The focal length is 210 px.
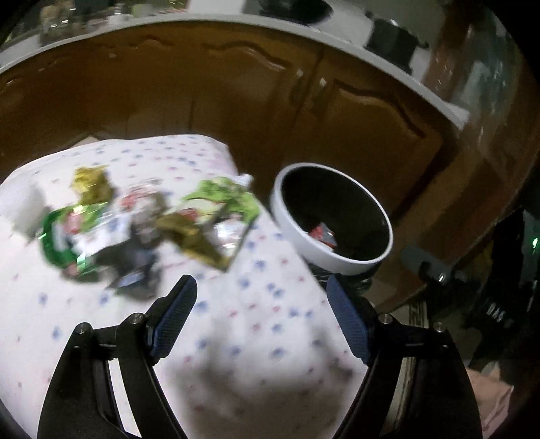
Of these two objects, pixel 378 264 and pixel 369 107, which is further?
pixel 369 107

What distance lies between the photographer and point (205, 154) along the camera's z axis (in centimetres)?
32.4

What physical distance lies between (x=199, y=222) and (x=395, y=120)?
1.962 feet

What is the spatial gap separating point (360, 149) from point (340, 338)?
1.847 feet

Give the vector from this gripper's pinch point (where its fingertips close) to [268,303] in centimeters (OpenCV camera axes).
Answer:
(0.7, 4.2, 6.1)

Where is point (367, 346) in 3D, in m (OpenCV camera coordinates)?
(0.040, 0.046, 0.061)

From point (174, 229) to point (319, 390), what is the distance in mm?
202

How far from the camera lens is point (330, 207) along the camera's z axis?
0.400 meters

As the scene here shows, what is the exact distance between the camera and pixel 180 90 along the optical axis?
633 mm

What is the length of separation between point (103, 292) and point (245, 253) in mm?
154

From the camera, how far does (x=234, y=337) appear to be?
15.9cm

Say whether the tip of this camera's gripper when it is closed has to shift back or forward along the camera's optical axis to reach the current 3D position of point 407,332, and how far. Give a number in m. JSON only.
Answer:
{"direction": "back", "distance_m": 0.070}

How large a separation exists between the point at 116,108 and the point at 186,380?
3.957ft

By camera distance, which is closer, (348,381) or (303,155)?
(348,381)

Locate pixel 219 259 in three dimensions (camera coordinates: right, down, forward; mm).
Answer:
(-41, 36, 206)

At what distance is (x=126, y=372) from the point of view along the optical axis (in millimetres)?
43

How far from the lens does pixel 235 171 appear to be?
0.328 meters

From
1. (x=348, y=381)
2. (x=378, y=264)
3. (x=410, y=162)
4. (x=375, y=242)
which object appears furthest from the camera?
(x=410, y=162)

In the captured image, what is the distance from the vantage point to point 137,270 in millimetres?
145

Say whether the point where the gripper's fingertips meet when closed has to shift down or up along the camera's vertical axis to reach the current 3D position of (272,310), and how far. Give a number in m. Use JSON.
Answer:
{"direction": "down", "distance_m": 0.048}

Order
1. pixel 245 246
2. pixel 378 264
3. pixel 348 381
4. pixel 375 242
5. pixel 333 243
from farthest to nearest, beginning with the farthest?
pixel 333 243, pixel 375 242, pixel 378 264, pixel 245 246, pixel 348 381

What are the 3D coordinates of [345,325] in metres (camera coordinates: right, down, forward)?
(0.040, 0.048, 0.084)

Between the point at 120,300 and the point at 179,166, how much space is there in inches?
8.10

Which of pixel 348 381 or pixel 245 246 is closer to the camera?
pixel 348 381

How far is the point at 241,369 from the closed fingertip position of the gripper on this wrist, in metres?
0.087

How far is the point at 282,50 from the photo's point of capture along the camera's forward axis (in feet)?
1.457

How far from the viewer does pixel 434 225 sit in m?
0.491
